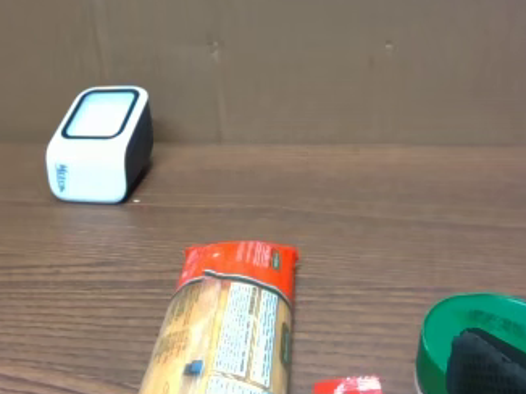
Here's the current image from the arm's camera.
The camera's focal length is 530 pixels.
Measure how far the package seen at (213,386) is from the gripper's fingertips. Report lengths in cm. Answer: 19.8
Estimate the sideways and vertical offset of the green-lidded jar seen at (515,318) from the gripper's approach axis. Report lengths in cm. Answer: right: 13.9 and down: 8.8
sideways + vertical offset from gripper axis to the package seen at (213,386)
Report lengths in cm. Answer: right: 0.6 and down: 15.1
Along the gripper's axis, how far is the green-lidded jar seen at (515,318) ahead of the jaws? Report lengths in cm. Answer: 11.0
